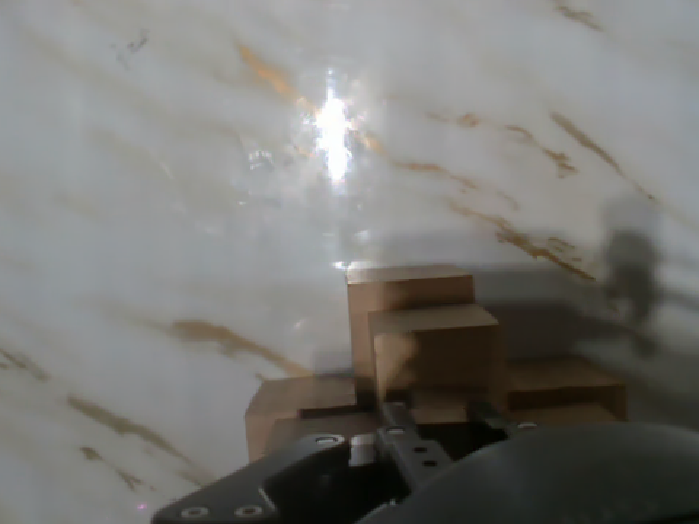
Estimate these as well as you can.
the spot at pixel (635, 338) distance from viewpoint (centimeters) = 36.6
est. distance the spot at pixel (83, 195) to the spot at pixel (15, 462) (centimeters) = 15.9
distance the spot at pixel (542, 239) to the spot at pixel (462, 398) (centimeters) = 13.9
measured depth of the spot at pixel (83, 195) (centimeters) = 36.1
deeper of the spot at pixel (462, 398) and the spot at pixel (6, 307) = spot at pixel (6, 307)
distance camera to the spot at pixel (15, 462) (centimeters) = 37.4
